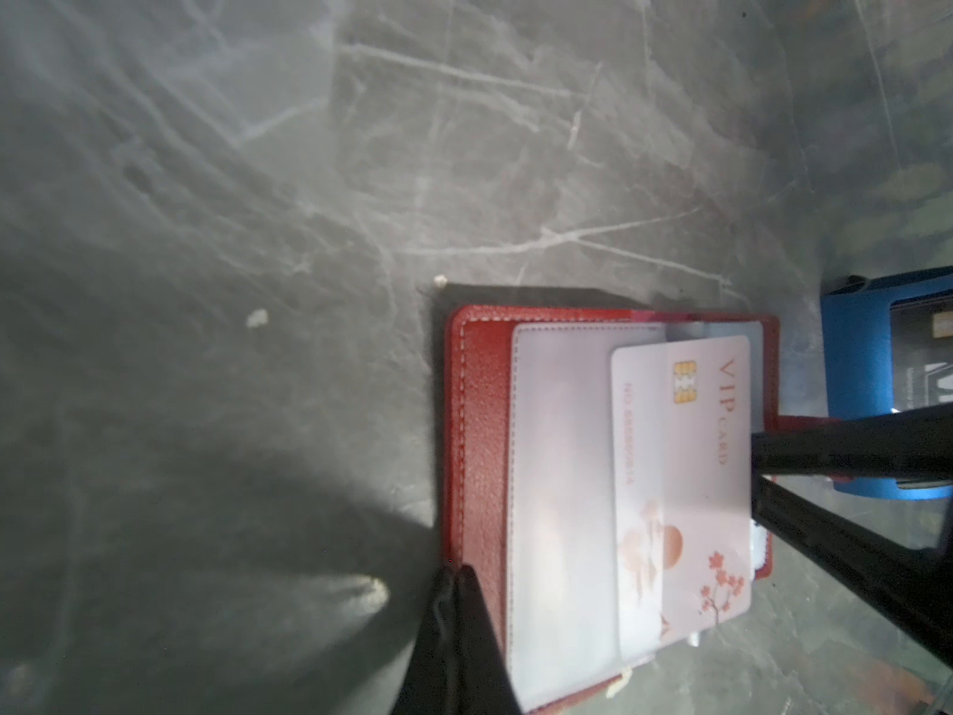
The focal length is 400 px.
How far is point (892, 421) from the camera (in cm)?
10.5
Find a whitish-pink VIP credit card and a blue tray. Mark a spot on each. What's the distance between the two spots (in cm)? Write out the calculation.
Whitish-pink VIP credit card: pixel (695, 465), depth ≈ 12.2 cm
Blue tray: pixel (856, 360), depth ≈ 19.6 cm
Gap in the image plane ≈ 12.5 cm
Depth gap = 19.6 - 12.2 = 7.4 cm
Straight-line distance = sqrt(gap in the image plane^2 + depth gap^2) = sqrt(12.5^2 + 7.4^2) = 14.5 cm
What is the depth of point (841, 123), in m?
0.206
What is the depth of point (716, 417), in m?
0.124
